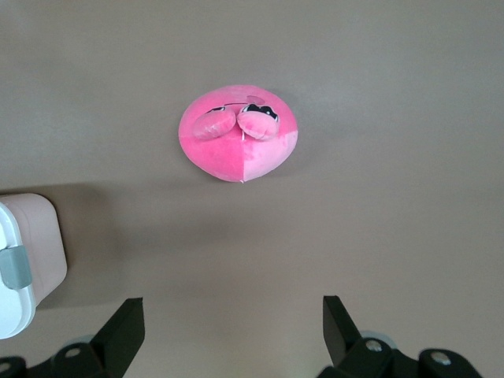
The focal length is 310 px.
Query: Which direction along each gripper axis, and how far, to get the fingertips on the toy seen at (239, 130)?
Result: 0.7 centimeters left, 11.1 centimeters up, 26.6 centimeters forward
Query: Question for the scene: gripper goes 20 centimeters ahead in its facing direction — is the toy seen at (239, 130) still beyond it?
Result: yep
